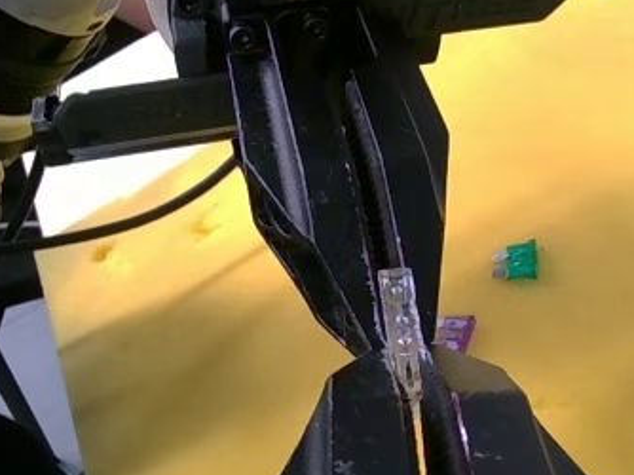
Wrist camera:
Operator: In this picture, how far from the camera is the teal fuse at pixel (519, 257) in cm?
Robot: 28 centimeters
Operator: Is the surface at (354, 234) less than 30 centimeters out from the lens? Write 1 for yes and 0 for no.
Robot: 1
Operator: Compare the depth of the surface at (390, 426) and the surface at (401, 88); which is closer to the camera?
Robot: the surface at (390, 426)
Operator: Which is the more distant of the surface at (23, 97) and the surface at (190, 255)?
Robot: the surface at (190, 255)
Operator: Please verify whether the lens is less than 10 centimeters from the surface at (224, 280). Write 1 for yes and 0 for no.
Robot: 0
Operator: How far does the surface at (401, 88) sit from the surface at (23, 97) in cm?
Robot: 16 centimeters
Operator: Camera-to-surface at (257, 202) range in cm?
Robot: 13 centimeters
